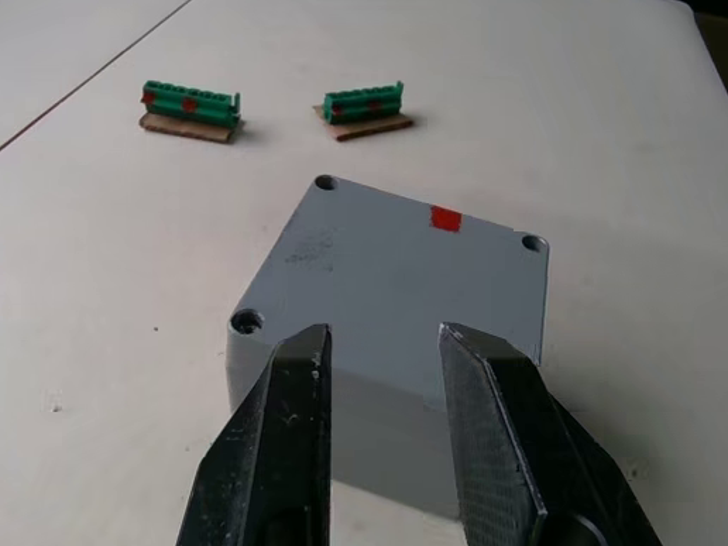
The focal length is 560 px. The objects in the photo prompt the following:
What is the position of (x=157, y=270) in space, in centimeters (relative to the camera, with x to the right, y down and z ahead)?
(-8.0, -0.1, 21.2)

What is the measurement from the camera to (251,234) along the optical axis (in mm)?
234

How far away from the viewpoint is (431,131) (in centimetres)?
31.5

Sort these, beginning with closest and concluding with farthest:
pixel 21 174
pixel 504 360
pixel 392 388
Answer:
pixel 504 360, pixel 392 388, pixel 21 174

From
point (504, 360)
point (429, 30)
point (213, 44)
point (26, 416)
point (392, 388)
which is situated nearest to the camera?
point (504, 360)

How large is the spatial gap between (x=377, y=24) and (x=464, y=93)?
10.1 centimetres

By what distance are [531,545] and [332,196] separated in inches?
5.00

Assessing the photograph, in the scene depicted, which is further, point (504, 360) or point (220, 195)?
point (220, 195)

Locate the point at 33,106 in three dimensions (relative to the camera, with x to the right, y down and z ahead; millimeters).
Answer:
(-167, -84, 274)

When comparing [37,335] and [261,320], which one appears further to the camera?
[37,335]

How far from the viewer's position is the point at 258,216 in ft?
0.80

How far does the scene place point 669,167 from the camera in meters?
0.33

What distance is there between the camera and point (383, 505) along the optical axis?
0.534ft

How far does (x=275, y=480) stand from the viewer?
2.28 inches

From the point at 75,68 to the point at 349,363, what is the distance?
10.82 inches

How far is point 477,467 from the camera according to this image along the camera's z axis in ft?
0.25

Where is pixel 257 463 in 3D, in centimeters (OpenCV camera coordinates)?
(-1.2, 2.1, 6.0)

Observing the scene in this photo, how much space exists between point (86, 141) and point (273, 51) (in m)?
0.14

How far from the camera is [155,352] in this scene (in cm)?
18.6

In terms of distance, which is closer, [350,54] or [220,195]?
[220,195]

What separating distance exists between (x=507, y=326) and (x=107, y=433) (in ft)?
0.40

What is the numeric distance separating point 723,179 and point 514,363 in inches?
12.55

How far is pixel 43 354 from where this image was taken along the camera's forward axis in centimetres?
17.8
